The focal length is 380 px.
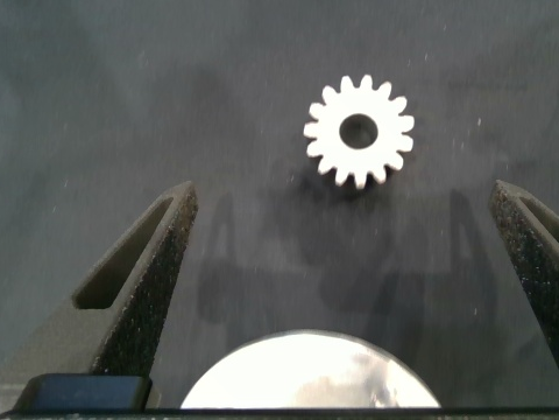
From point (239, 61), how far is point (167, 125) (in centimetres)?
4.5

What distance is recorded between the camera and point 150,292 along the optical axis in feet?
0.305

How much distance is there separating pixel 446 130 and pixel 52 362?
0.157 m

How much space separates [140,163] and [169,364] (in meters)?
0.097

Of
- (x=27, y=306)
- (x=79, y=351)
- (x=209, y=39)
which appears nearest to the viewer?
(x=79, y=351)

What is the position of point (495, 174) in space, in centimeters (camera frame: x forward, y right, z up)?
(15.6, 9.3, 1.5)

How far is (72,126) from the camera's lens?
193 mm

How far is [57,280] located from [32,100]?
0.296 feet

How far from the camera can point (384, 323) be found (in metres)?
0.166

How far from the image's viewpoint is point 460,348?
16.0 centimetres

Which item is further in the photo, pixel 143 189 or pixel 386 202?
pixel 143 189

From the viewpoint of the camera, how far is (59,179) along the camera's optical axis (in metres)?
0.195

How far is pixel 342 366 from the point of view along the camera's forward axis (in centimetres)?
16.1

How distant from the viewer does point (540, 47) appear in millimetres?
152

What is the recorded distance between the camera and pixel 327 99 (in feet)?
0.480

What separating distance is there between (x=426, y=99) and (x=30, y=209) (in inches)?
7.80

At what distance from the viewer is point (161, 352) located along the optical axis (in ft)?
0.610

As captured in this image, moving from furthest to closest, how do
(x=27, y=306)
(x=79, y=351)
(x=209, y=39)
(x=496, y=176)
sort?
(x=27, y=306)
(x=209, y=39)
(x=496, y=176)
(x=79, y=351)

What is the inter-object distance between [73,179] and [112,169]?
0.021 m

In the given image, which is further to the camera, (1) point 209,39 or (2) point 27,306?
(2) point 27,306

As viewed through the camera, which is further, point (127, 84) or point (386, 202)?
point (127, 84)

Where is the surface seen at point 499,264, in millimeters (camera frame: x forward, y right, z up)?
(156, 95, -24)

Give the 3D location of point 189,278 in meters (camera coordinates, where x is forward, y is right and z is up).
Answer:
(0.183, -0.042, -0.032)
